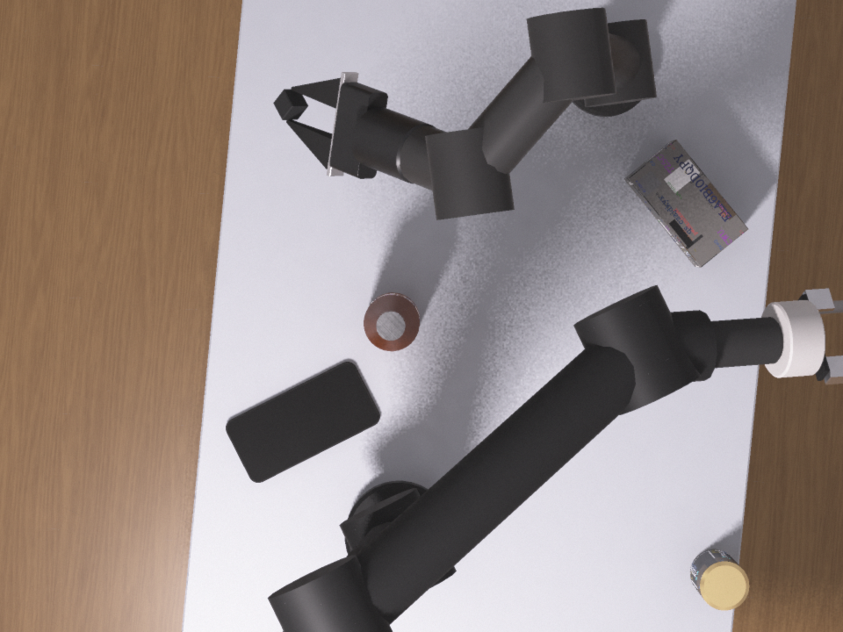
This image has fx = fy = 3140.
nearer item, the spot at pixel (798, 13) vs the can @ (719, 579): The can @ (719, 579)
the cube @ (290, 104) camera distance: 320 centimeters
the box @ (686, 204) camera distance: 340 centimeters
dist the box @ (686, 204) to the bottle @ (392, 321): 37 centimeters
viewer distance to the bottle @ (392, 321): 326 centimeters
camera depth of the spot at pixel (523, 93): 298 centimeters
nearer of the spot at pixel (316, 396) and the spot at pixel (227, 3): The spot at pixel (316, 396)
